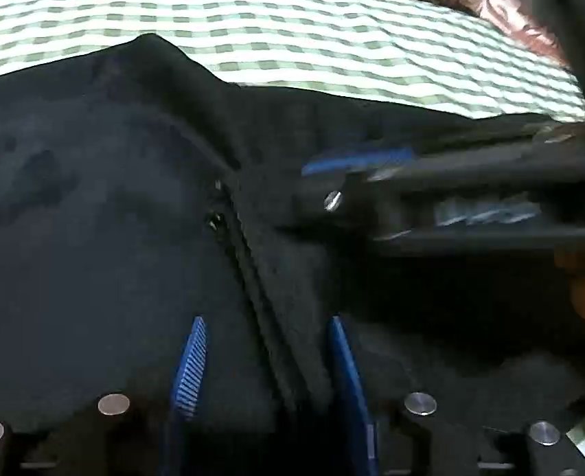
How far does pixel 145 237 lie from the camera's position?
0.512 feet

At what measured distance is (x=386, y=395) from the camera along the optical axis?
0.09 metres

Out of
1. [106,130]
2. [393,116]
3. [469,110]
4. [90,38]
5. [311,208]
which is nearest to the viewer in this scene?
[311,208]

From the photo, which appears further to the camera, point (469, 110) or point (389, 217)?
point (469, 110)

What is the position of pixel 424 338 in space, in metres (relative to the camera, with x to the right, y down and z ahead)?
(0.050, 0.038, 0.153)

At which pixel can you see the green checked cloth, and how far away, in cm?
(199,3), 34.5 cm

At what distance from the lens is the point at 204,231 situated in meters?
0.16

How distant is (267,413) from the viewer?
0.414ft

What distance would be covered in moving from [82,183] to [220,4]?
27.0 cm

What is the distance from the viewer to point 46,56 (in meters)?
0.25

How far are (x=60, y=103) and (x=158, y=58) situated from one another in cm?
5.6

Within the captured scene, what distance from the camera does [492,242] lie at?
9.3cm

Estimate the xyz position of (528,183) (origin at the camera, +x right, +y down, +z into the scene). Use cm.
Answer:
(5.5, -1.2, 8.7)

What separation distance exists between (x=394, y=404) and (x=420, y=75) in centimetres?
33.2

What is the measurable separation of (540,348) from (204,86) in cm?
19.7

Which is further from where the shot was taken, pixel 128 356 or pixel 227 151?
pixel 227 151

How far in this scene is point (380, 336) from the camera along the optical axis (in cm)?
15.0

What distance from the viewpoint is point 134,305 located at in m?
0.14
